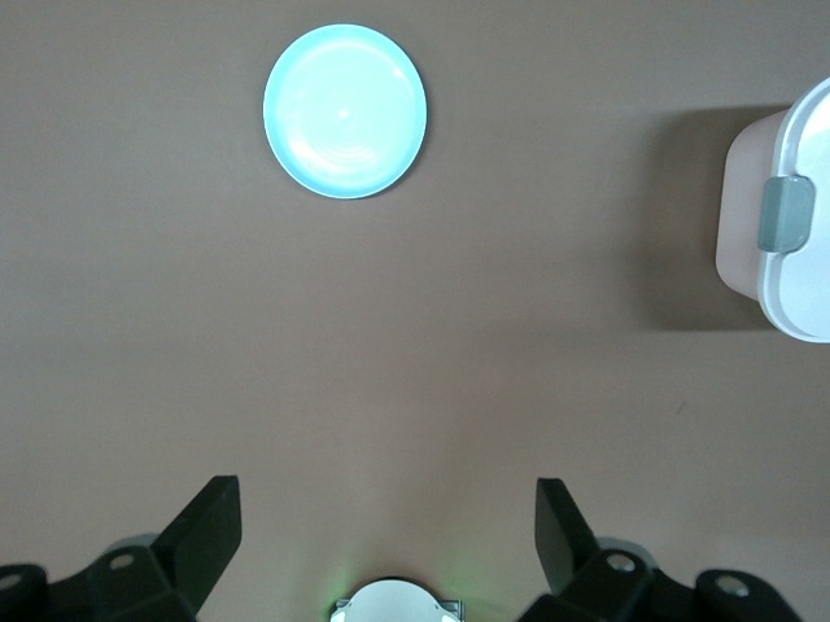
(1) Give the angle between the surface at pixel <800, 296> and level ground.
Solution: approximately 1 deg
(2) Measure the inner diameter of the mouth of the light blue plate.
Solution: approximately 0.169 m
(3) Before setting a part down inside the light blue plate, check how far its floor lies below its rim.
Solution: approximately 0.010 m
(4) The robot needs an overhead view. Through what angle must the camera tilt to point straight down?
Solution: approximately 13 deg
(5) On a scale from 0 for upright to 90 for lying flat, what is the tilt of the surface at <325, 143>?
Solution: approximately 89 deg
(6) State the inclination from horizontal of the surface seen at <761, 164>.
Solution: approximately 75 deg
